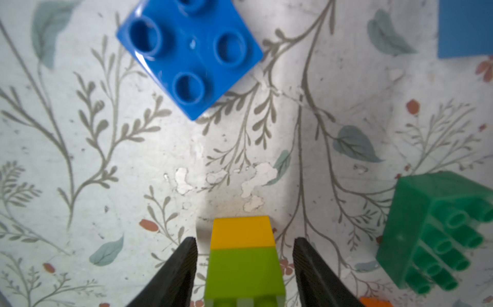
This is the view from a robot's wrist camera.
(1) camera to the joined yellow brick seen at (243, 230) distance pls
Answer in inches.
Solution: 3.6 inches or so.
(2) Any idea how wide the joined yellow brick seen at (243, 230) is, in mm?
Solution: 17 millimetres
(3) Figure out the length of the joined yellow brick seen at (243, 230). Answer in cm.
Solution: My estimate is 3.2 centimetres.
